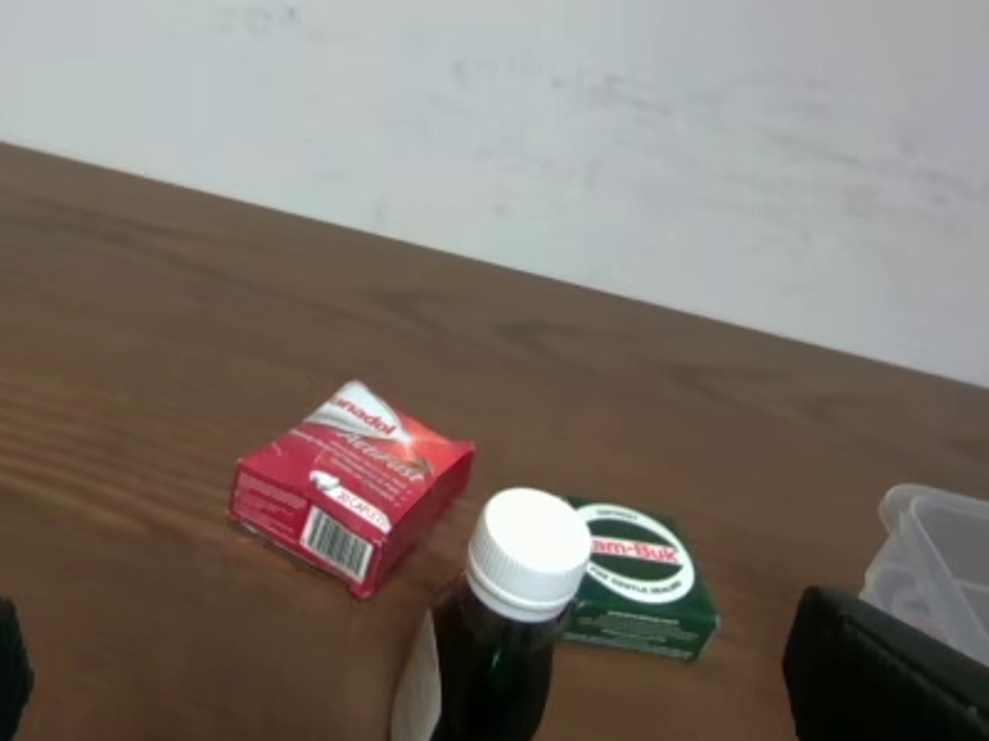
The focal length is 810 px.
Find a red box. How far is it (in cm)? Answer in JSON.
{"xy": [345, 486], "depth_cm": 31.8}
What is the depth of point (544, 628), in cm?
20.4
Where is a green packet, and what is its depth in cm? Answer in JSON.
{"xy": [643, 603], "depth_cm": 31.5}
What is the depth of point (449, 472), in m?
0.35
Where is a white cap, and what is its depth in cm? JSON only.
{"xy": [534, 536], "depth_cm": 20.4}
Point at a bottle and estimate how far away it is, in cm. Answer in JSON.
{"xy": [477, 672], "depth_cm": 21.4}
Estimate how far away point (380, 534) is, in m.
0.31
